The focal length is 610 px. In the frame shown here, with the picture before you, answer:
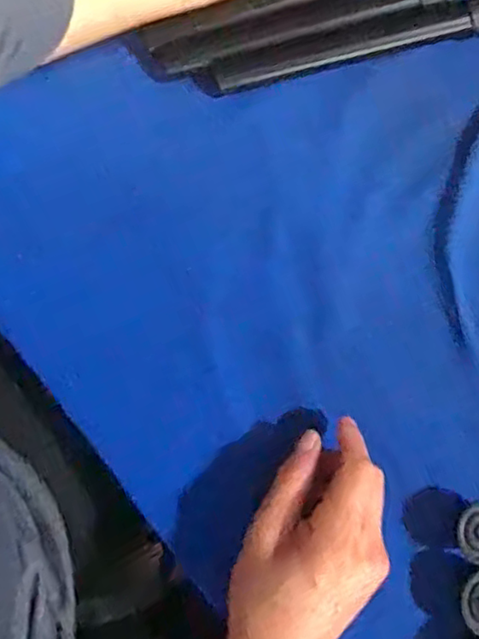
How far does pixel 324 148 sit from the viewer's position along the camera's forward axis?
18.17 inches

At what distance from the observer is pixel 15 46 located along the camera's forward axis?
25.2 centimetres

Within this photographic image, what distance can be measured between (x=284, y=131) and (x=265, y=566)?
11.88 inches

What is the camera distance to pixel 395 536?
1.328 ft

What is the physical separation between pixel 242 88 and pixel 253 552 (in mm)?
326

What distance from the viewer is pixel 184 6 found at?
1.031ft

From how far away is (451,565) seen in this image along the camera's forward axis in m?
0.377

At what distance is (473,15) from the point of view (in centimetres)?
43.7

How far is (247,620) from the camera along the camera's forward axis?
0.355 metres

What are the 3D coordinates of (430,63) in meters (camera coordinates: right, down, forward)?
(0.157, -0.211, 0.451)

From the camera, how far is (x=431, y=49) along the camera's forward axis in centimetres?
45.1

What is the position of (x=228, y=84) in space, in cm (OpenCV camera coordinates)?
(-0.5, -18.8, 47.0)

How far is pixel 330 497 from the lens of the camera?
1.150ft

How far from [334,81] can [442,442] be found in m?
0.287

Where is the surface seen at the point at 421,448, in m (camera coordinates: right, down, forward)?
(0.128, 0.085, 0.412)
